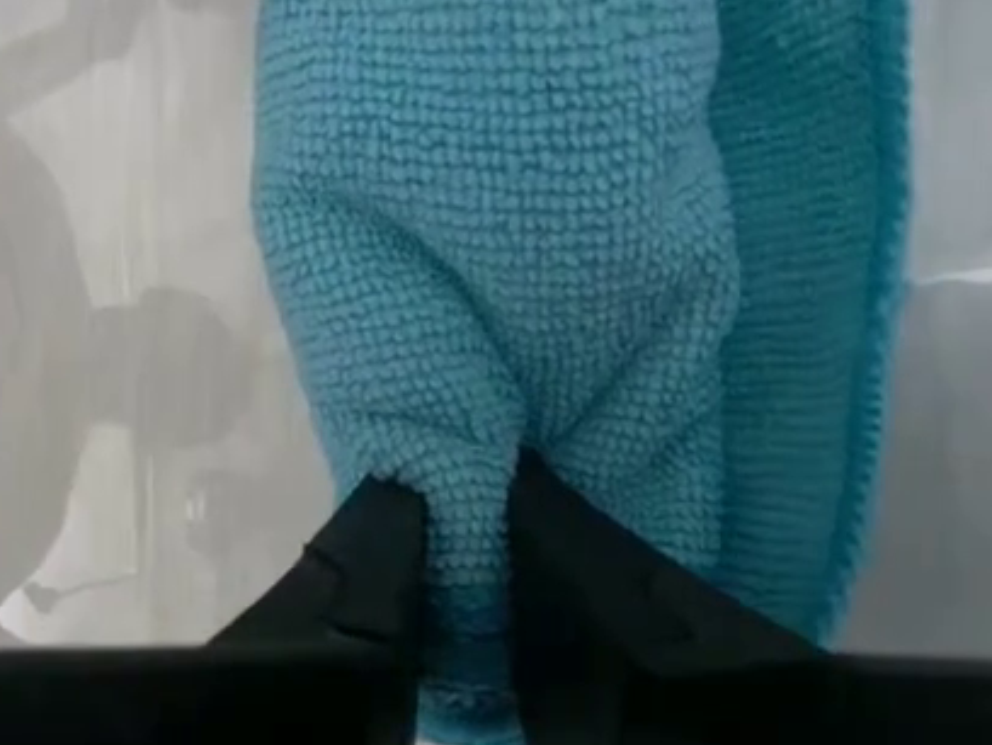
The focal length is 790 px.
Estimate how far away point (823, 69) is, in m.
0.091
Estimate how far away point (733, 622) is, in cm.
6.3
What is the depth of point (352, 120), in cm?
8.8
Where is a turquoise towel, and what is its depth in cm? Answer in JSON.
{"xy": [580, 202], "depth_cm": 8.2}
